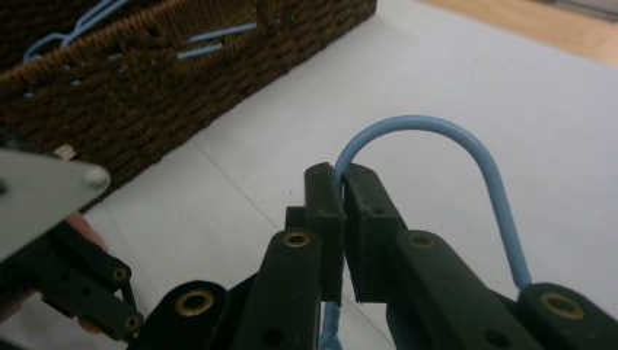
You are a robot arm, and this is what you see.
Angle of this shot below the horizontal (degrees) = 56
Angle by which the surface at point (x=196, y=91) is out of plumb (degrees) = 17
